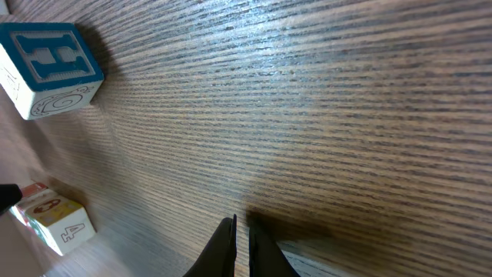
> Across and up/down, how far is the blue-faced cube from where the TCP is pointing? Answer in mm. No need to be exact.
left by 79 mm, up by 52 mm
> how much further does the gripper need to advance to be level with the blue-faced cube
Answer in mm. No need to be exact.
30 mm
